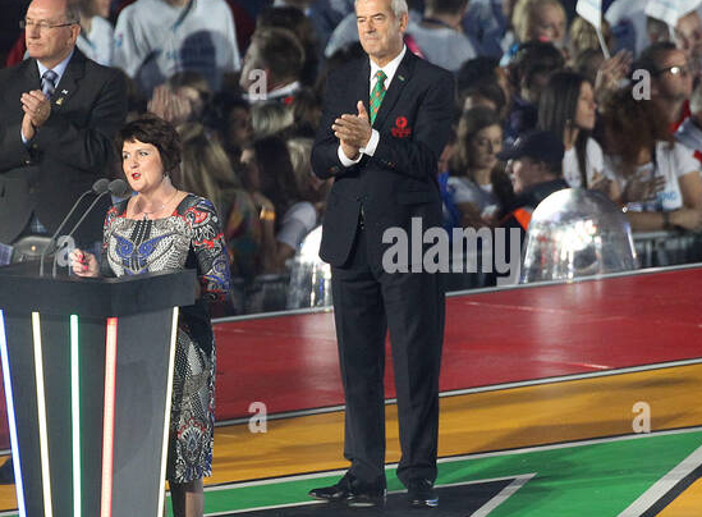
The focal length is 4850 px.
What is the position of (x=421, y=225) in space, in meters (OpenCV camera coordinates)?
(0.25, -0.11, 17.02)

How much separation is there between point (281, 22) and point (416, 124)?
10.1 meters

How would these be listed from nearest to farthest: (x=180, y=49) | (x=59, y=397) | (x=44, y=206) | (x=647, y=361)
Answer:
(x=59, y=397)
(x=44, y=206)
(x=647, y=361)
(x=180, y=49)

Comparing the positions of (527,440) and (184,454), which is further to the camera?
(527,440)

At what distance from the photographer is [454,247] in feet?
87.7

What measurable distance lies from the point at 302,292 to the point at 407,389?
866 centimetres

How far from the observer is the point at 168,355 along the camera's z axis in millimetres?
13918

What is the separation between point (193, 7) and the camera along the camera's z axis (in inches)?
1096

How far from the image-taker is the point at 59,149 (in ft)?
56.1

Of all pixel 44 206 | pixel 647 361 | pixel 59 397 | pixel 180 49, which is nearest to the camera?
pixel 59 397

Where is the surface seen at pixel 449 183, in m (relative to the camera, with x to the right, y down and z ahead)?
(0.53, -0.40, 25.99)

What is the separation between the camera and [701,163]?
92.9 feet

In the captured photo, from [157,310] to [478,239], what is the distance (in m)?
12.7

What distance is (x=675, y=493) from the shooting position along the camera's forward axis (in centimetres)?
1785

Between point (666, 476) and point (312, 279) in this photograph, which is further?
point (312, 279)

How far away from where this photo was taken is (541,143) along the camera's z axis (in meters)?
26.8

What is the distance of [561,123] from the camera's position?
27.1 m

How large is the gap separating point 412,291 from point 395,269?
3.8 inches

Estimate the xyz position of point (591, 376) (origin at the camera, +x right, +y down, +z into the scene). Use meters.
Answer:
(1.10, 0.54, 22.16)

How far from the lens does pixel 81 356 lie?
13532 mm

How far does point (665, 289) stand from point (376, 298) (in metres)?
9.47

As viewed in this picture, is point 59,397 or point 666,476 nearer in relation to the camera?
point 59,397

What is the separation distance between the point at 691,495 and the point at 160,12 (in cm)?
1033
